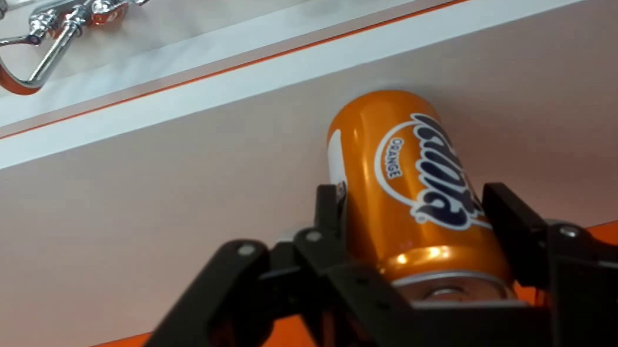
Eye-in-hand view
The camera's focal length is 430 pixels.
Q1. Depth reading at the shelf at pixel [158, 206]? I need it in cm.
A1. 25.1

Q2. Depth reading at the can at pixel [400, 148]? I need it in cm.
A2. 15.8

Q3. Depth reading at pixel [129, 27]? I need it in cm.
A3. 69.6

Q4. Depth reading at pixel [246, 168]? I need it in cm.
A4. 23.4

